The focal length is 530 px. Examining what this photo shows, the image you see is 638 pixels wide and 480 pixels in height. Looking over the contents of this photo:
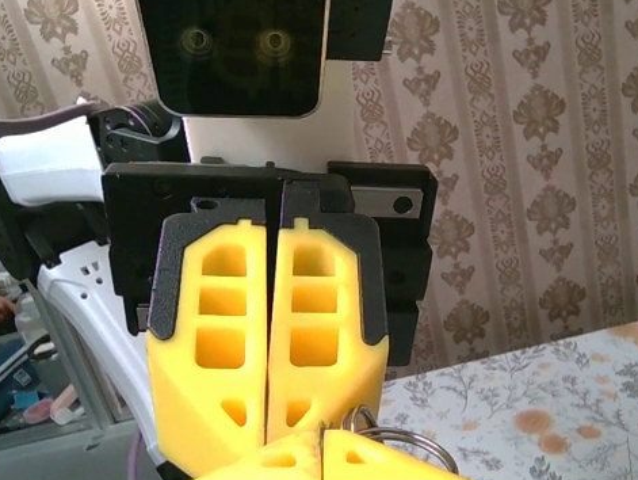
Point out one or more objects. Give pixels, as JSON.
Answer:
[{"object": "keyring", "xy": [413, 438]}]

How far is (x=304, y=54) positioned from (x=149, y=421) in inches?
14.86

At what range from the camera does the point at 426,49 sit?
67.1cm

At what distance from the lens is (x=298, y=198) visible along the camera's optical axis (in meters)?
0.140

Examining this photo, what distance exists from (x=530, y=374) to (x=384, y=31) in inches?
24.06

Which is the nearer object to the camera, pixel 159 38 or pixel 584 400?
pixel 159 38

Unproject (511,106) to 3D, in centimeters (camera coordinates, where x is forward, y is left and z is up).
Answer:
(69.3, -25.0, 17.3)

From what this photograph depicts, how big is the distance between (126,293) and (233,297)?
0.062 metres

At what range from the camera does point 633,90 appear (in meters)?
0.689

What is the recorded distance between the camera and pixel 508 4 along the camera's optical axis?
2.159 ft

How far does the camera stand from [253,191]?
151 mm

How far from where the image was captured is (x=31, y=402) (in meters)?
0.900

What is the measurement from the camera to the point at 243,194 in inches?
5.95

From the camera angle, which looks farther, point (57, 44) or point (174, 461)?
point (57, 44)

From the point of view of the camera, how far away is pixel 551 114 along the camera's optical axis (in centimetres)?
69.6

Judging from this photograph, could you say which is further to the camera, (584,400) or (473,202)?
(473,202)

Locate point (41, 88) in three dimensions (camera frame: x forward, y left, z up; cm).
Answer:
(66.9, 35.3, 19.2)

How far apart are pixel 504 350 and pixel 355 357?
2.445 ft
